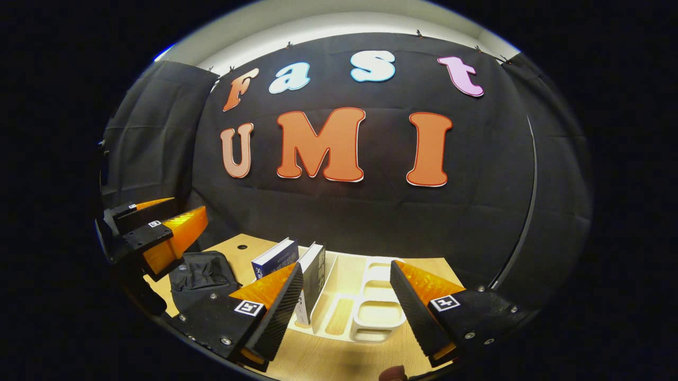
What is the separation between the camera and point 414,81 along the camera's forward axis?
43.8 centimetres

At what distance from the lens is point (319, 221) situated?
0.719m

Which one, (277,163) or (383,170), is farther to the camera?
(277,163)

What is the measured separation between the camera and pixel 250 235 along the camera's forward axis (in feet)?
2.978

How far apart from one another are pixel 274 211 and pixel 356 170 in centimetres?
45.6

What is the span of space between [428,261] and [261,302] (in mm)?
727

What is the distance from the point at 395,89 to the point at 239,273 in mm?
955

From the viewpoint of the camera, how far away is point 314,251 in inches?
14.45

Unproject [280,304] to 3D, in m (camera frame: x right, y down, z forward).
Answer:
(-0.037, 0.076, 0.080)

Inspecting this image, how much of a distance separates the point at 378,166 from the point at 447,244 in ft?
1.593

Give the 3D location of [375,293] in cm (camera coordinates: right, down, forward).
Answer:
(7.1, 22.7, 29.3)

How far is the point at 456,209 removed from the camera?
556 mm

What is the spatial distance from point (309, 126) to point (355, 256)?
52.7 cm

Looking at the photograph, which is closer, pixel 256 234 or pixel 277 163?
pixel 277 163

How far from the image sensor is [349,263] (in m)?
0.430

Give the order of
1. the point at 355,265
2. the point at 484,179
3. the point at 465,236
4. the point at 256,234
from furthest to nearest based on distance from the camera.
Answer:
1. the point at 256,234
2. the point at 465,236
3. the point at 484,179
4. the point at 355,265

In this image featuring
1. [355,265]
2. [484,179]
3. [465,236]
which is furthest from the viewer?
[465,236]

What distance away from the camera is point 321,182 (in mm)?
648

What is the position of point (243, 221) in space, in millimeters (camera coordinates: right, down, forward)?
(-576, 174, 884)

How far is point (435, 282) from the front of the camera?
3.63 inches

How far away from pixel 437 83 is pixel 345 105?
14.54 inches

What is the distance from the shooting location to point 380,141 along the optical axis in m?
0.542

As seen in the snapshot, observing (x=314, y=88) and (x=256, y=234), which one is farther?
(x=256, y=234)
